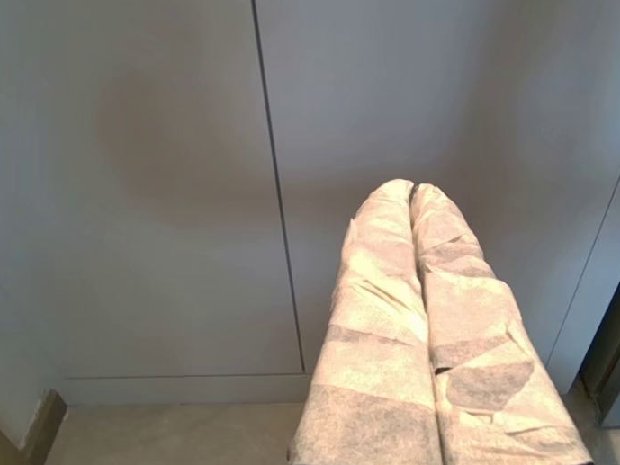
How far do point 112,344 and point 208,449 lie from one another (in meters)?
0.270

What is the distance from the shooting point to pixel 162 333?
1010 mm

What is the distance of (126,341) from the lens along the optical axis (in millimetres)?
1025

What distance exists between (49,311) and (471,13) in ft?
2.486

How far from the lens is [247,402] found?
1.171 m

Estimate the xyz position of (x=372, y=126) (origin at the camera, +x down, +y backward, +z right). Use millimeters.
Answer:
(-130, -722, 75)

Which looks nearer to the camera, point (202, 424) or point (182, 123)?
point (182, 123)

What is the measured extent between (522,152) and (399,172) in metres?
0.160

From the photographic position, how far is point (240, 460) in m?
1.103

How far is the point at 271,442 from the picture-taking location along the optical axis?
1123mm

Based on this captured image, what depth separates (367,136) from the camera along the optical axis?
2.396 feet

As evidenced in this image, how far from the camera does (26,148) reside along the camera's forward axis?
2.437 feet

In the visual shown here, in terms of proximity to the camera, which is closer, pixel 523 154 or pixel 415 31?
pixel 415 31

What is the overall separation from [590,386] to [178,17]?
3.202ft

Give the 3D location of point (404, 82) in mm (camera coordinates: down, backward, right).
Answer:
(-173, -679, 107)

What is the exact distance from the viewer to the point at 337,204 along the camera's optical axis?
81.0 centimetres

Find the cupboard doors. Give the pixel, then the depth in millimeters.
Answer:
(142, 129), 726 millimeters
